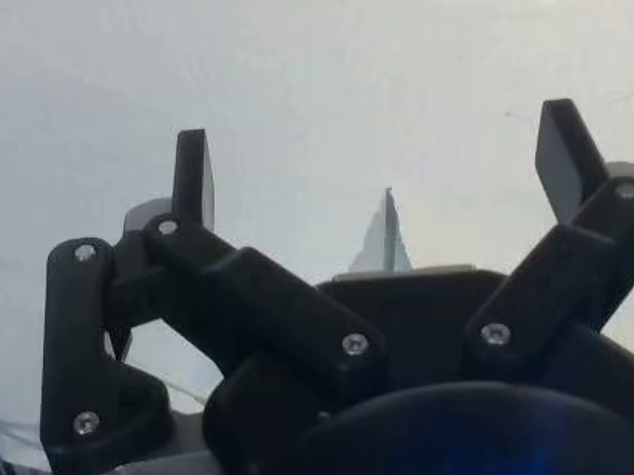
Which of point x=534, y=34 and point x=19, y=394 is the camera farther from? Point x=19, y=394
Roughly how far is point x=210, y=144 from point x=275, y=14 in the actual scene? 114 mm
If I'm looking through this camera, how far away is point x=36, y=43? 603 mm
